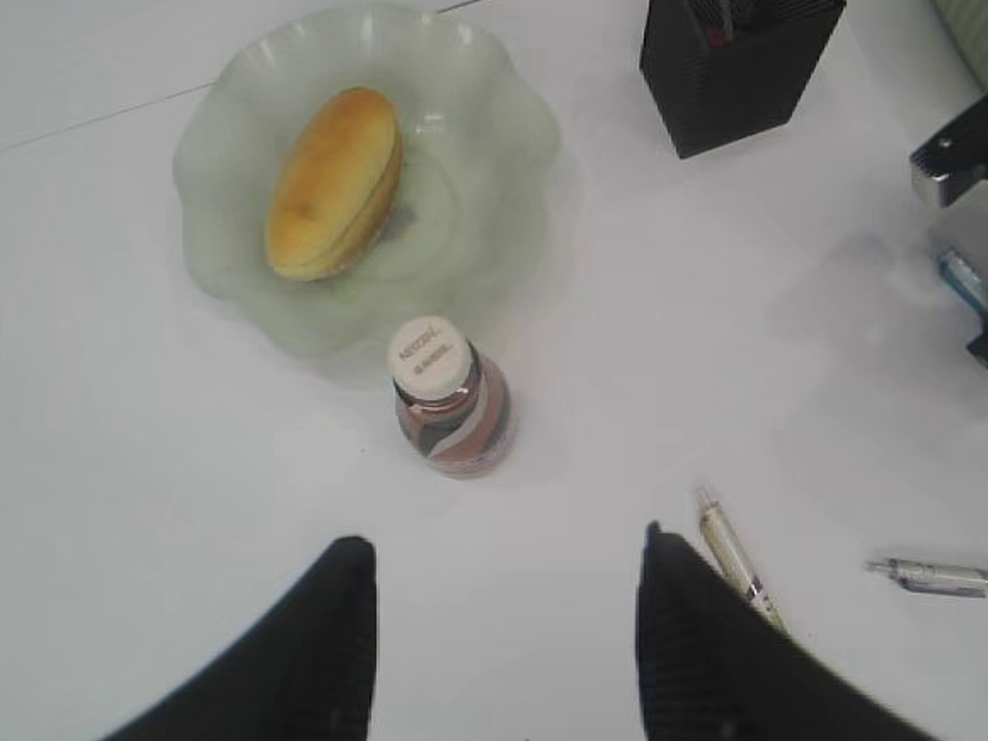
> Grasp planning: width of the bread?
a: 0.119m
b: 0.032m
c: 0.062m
c
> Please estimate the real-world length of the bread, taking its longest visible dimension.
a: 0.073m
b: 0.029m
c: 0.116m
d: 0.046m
c
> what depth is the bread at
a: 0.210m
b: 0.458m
b
